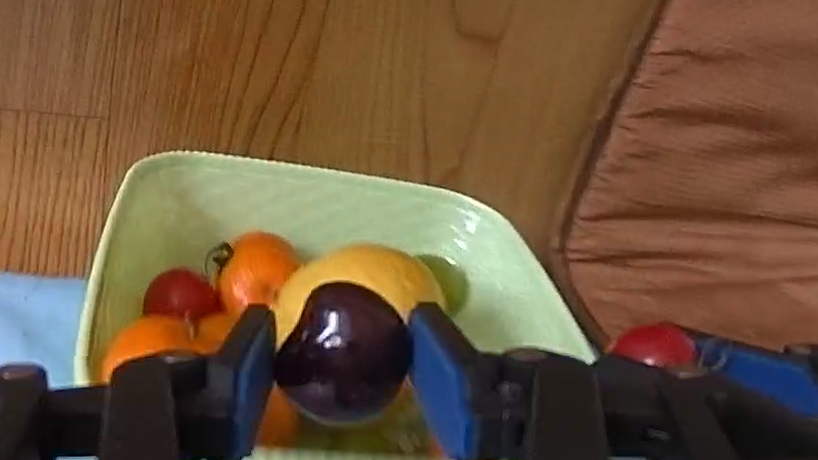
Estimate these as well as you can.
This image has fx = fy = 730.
For grasp planning: is the width of the dark plum at (342, 365) more than 1.5 cm? Answer yes or no.
=> Yes.
which direction in depth does the brown cushion at (773, 121) travel to get to the dark plum at (342, 365): farther from the camera or closer to it?
=> Closer.
Which side of the image should the pale green basket at (178, 205) move toward to become horizontally centred?
=> Right.
Looking at this image, is the pale green basket at (178, 205) placed to the right or the left of the brown cushion at (773, 121)?
=> Left.
Which way, left or right, should the brown cushion at (773, 121) be dragged across the image to reach the dark plum at (342, 365)?
=> Left.
Moving the brown cushion at (773, 121) toward the dark plum at (342, 365): up or down, as seen in the picture?
=> Down.
